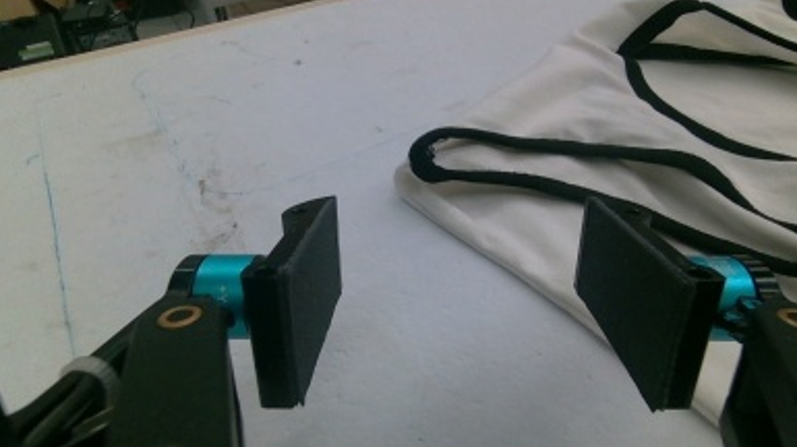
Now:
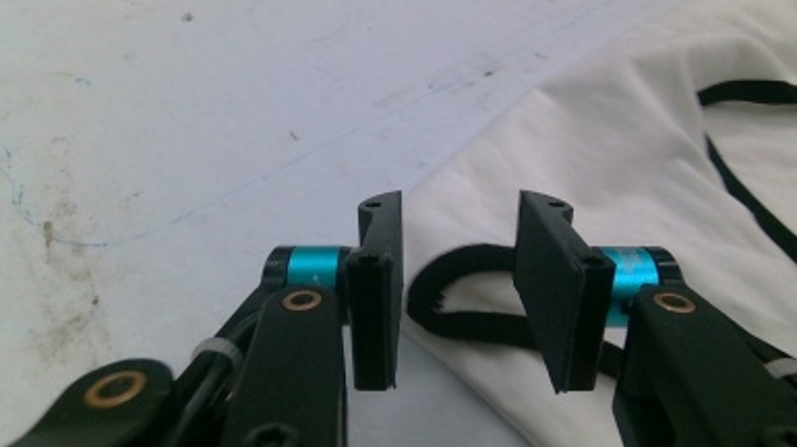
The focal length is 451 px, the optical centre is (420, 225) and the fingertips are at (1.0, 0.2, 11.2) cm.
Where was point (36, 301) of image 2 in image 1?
[194, 224]
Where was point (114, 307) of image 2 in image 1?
[248, 229]
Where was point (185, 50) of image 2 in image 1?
[297, 81]
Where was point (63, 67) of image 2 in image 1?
[211, 93]
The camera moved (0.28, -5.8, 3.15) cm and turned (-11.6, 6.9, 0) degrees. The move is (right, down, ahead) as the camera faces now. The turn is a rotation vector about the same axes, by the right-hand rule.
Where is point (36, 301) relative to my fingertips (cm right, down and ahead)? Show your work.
In image 1: (194, 224)
Lens distortion: small
Without the rotation = (194, 224) rotated by (11.6, -6.9, 0) degrees = (115, 128)
Disparity in y = 128 - 301 = -173 px
Pixels from centre = 128 - 225 = -97 px
Depth = (focal length * move down - pixels from centre * move ahead) / disparity = (451 * (-5.8) - (-97) * 3.15) / (-173) = (-2615.8 - (-305.55)) / (-173) = -2310.25 / (-173) = 13.4 cm
Right of the camera ≈ -11.6 cm
Down from the camera ≈ 2.3 cm
From the fingertips = (right, down, depth) - fingertips = (-11.6, 2.3, 13.4) - (1.0, 0.2, 11.2) = (-12.6, 2.1, 2.2) cm
Would the fingertips close on that exact spot? no
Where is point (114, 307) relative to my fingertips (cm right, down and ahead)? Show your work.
In image 1: (248, 229)
Lens distortion: small
Without the rotation = (248, 229) rotated by (11.6, -6.9, 0) degrees = (178, 134)
Disparity in y = 134 - 307 = -173 px
Pixels from centre = 134 - 225 = -91 px
Depth = (focal length * move down - pixels from centre * move ahead) / disparity = (451 * (-5.8) - (-91) * 3.15) / (-173) = (-2615.8 - (-286.65)) / (-173) = -2329.15 / (-173) = 13.5 cm
Right of the camera = (x - centre x) * depth / focal length = (114 - 420) * 13.5 / 451 = -9.2 cm
Down from the camera = (y - centre y) * depth / focal length = (307 - 225) * 13.5 / 451 = 2.5 cm
From the fingertips = (right, down, depth) - fingertips = (-9.2, 2.5, 13.5) - (1.0, 0.2, 11.2) = (-10.2, 2.3, 2.3) cm
Would the fingertips close on that exact spot? no
